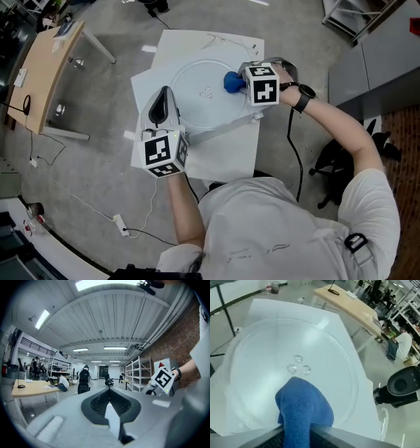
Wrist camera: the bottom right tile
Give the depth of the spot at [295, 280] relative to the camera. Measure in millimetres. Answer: 2345 millimetres
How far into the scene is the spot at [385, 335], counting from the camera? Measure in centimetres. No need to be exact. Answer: 295 centimetres
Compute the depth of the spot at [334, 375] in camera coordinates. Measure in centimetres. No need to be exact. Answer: 21 centimetres
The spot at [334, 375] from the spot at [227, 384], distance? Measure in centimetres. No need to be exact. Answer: 19 centimetres
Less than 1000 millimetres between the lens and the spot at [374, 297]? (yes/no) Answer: No
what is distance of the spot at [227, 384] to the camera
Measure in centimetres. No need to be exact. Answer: 12 centimetres
